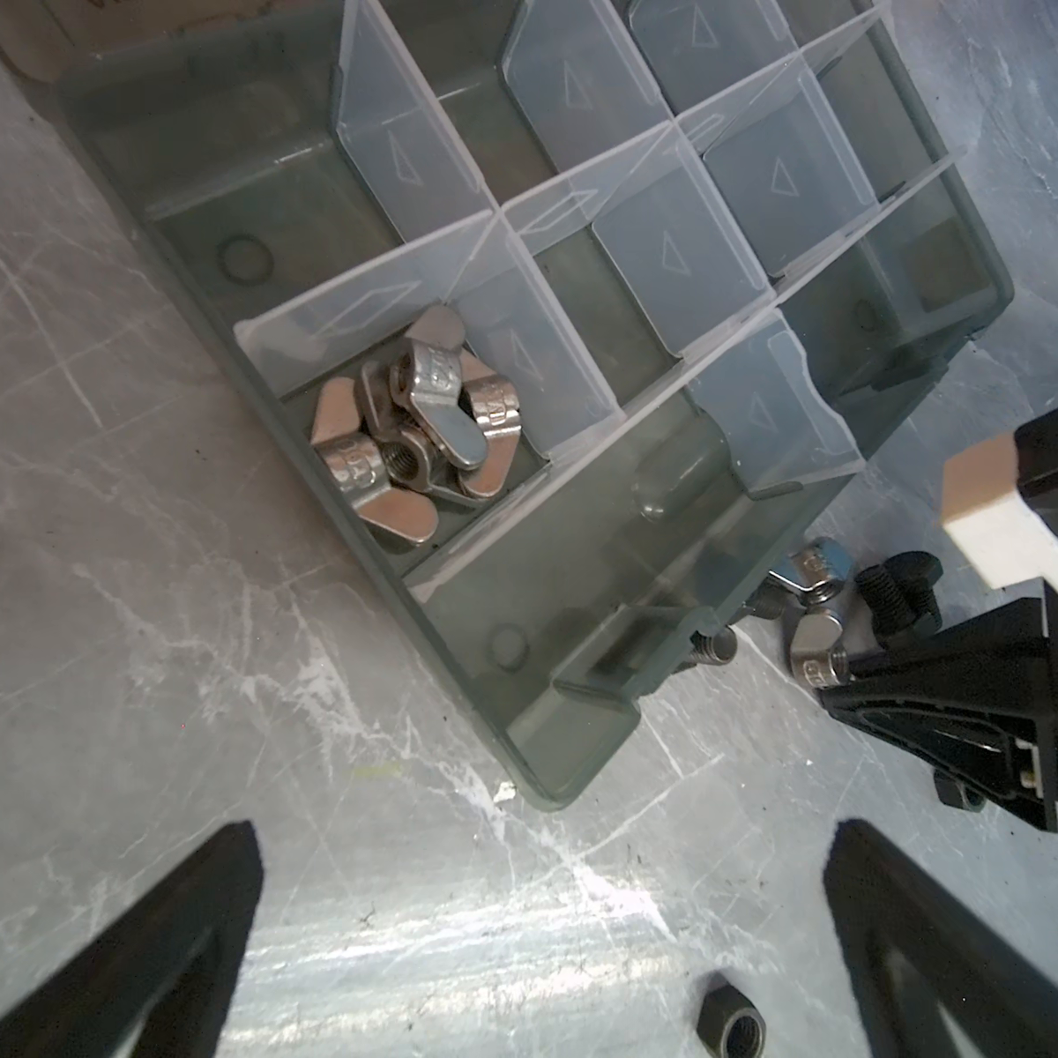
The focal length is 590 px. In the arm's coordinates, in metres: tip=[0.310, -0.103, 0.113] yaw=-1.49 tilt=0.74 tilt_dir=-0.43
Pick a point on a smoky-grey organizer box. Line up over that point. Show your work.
Smoky-grey organizer box: pixel (670, 192)
Going straight down, the gripper lands at: (406, 746)
Error right in the image ≈ 0.072 m
Error up in the image ≈ 0.168 m
Image right, in the arm's axes = (cos(yaw), sin(yaw)) = (cos(-1.49), sin(-1.49)) = (0.081, -0.997)
Image up, in the arm's axes = (-sin(yaw), cos(yaw)) = (0.997, 0.081)
Move = error right × image right + error up × image up = 0.072 × (0.081, -0.997) + 0.168 × (0.997, 0.081) = (0.173, -0.058) m
New position = tip + move = (0.310, -0.103) + (0.173, -0.058) = (0.483, -0.161) m
Distance to move = √(0.173² + (-0.058)²) = 0.182 m
Already lined up (within 0.02 m)? 0.182 ≥ 0.02, so no
